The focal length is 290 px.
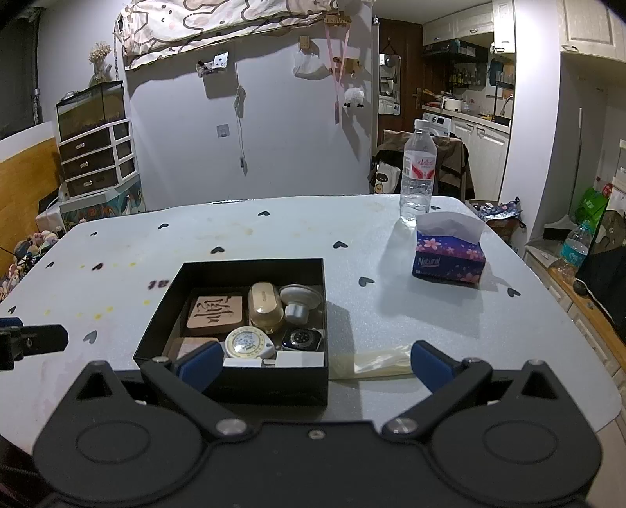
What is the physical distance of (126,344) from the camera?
339 mm

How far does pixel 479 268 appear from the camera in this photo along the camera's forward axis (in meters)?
0.408

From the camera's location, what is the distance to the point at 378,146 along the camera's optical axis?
116.5 centimetres

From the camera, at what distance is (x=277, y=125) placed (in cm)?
114.6

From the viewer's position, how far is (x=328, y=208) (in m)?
0.678

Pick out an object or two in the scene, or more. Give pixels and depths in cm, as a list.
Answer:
- pale plastic packet (377, 364): 30.6 cm

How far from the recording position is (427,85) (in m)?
2.716

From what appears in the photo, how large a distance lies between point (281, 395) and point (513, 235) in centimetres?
193.8

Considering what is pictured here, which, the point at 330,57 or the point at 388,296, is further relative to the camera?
the point at 330,57

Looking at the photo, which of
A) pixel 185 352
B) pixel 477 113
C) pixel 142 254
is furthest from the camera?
pixel 477 113

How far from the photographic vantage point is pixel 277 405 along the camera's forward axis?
276mm

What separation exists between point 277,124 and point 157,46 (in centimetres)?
69.2

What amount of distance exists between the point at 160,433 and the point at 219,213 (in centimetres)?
69.1

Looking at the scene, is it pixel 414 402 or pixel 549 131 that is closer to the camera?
pixel 414 402

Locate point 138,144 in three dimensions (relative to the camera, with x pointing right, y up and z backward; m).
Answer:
(-0.867, 0.612, -1.109)

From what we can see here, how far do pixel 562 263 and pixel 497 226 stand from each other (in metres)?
0.495

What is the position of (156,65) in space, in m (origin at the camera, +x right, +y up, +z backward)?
(-0.722, 0.915, -0.898)

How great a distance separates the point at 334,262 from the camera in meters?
0.492
